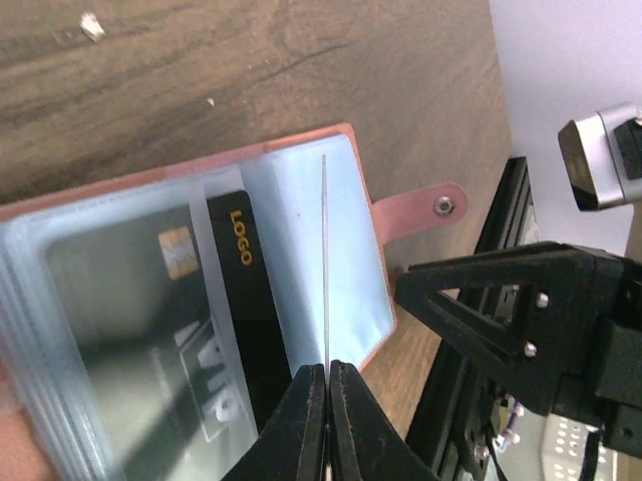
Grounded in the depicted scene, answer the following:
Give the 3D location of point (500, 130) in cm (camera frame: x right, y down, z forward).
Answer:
(19.3, -12.5, 43.0)

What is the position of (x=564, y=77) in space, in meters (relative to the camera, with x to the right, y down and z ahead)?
(0.283, -0.197, 0.460)

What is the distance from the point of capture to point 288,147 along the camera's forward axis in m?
0.137

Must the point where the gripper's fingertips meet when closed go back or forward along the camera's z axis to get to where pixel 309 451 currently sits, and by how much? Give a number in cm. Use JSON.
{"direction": "back", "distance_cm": 3.8}

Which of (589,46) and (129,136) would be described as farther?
(589,46)

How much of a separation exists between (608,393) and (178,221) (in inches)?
6.12

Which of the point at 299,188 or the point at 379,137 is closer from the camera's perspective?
the point at 299,188

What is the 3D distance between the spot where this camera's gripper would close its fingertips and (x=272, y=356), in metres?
0.027

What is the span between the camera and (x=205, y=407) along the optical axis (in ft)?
0.314

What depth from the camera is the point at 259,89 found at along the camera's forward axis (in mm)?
137

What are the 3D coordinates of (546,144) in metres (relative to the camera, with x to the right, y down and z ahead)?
(0.291, -0.131, 0.513)

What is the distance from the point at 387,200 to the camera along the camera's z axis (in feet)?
0.664

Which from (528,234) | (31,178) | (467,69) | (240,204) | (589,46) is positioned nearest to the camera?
(31,178)

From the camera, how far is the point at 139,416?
0.269ft

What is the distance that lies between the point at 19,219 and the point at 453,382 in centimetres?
27.3

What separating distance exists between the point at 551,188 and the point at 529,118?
0.107 meters

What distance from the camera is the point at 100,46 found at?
9.4cm

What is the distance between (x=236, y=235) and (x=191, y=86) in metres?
0.047

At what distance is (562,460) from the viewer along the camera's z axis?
519 millimetres

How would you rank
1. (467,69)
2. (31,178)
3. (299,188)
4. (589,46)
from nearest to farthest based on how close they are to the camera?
1. (31,178)
2. (299,188)
3. (467,69)
4. (589,46)

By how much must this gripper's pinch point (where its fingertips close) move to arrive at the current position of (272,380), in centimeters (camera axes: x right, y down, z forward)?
(-1.6, 0.5, 2.0)

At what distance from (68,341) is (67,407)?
0.013 m

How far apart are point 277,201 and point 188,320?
1.93 inches

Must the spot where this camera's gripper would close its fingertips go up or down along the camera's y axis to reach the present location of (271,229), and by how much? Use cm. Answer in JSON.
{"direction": "up", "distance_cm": 3.9}

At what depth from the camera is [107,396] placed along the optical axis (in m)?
0.077

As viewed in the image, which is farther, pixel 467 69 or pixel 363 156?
pixel 467 69

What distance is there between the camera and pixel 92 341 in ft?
0.245
